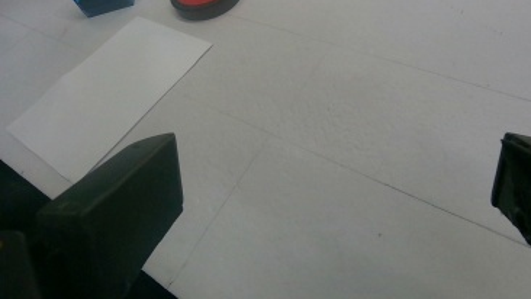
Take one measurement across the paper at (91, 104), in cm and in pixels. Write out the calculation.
Actual size ~ 14.6 cm
Endpoints: (40, 156), (169, 28)
Size in the image = sqrt((169 - 40)**2 + (156 - 28)**2) = 182 px
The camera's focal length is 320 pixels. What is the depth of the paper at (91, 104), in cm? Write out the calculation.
Depth = focal length * actual size / size in the image = 320 * 14.6 / 182 = 25.7 cm
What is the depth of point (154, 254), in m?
0.183
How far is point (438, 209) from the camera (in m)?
0.174
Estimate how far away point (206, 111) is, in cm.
23.4
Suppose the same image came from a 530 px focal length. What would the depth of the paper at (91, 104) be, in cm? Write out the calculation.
Depth = focal length * actual size / size in the image = 530 * 14.6 / 182 = 42.5 cm
